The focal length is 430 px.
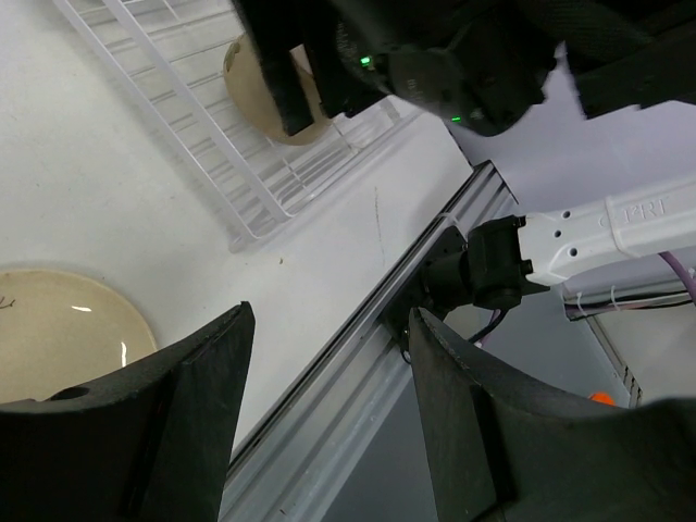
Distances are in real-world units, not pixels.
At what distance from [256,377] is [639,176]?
23.64 inches

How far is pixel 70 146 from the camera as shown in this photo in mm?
327

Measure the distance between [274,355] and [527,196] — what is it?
0.537m

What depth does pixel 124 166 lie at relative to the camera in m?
0.348

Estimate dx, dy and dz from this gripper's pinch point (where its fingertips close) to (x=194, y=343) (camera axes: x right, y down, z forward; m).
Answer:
(-0.032, 0.002, -0.044)

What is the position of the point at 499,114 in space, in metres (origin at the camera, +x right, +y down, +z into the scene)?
(0.065, -0.063, 0.179)

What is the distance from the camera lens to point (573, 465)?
4.8 centimetres

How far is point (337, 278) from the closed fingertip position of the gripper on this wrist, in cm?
30.8

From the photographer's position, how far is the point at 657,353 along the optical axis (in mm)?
821

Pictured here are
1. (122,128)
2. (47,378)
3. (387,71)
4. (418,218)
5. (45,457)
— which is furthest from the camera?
(418,218)

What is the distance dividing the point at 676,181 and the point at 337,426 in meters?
0.354

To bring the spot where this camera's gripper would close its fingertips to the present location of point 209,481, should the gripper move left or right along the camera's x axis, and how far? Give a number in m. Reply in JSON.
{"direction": "left", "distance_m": 0.028}

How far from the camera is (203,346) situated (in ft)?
0.339

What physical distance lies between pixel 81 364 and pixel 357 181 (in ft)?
1.115

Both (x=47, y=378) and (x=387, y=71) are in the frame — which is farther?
(x=47, y=378)

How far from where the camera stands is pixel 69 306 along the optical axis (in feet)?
0.984

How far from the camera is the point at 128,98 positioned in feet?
1.197

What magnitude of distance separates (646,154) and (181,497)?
0.704 metres

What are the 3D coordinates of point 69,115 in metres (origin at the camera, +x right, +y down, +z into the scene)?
(-0.219, -0.117, 0.332)

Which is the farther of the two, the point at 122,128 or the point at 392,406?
the point at 392,406

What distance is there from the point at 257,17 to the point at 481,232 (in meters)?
0.305

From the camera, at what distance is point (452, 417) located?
0.294ft

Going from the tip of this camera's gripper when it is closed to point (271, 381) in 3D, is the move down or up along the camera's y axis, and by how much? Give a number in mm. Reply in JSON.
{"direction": "down", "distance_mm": 87}

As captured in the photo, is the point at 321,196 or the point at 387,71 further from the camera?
the point at 321,196

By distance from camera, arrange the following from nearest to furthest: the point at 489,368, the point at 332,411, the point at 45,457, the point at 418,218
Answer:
1. the point at 45,457
2. the point at 489,368
3. the point at 332,411
4. the point at 418,218

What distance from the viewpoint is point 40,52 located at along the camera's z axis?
33.1 centimetres

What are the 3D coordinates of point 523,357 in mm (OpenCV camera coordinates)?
(263, 139, 628)
